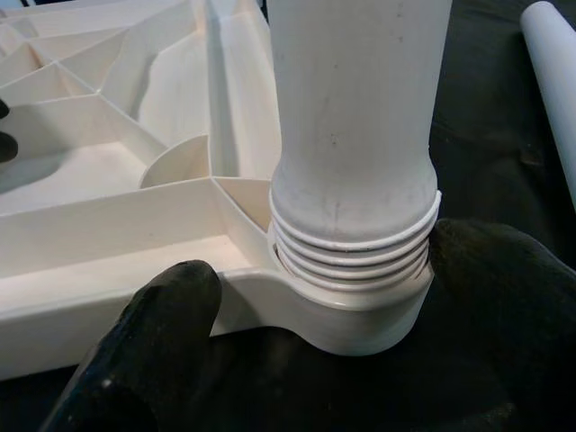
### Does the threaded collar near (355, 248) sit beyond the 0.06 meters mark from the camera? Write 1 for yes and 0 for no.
1

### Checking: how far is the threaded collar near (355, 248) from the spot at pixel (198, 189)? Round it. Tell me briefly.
Best guess: 0.07 meters.

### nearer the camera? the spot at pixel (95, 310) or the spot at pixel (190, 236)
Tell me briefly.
It looks like the spot at pixel (95, 310) is nearer.

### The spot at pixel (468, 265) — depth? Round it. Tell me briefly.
That's 0.08 meters.

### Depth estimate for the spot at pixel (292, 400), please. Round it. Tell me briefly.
Roughly 0.10 meters from the viewpoint.

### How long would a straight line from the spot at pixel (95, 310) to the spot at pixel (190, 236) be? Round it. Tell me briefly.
Around 0.05 meters.

